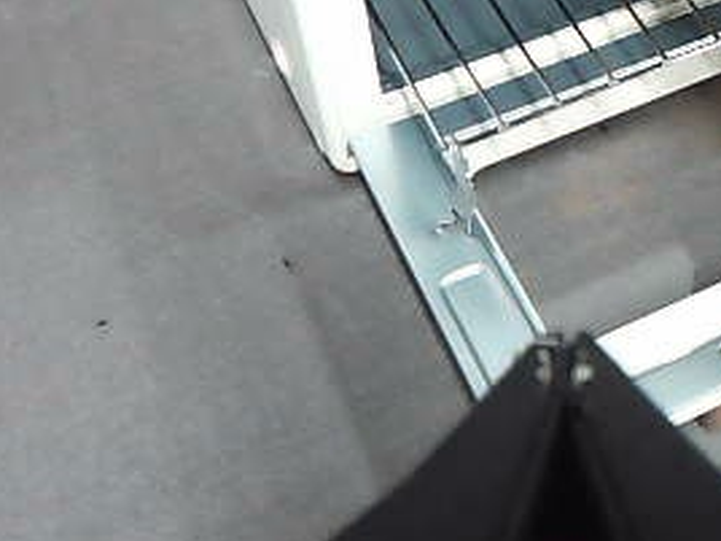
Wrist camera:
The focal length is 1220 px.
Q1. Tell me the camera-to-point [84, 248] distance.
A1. ~523 mm

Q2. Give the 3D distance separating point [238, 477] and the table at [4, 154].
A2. ~191 mm

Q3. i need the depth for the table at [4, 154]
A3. ~556 mm

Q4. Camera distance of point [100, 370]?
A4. ~491 mm

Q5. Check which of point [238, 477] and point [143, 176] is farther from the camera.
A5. point [143, 176]

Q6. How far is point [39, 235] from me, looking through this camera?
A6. ~530 mm

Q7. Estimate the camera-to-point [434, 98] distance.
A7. ~485 mm

